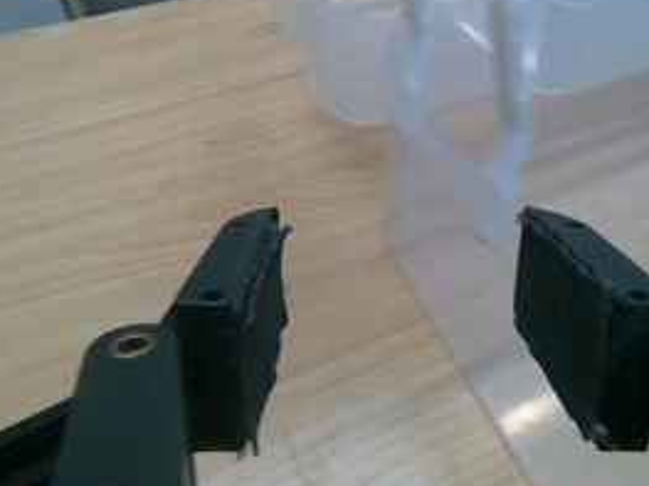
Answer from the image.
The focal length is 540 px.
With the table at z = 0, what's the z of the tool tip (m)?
0.128 metres
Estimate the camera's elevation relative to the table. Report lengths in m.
0.219 metres
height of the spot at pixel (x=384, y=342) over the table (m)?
0.000 metres
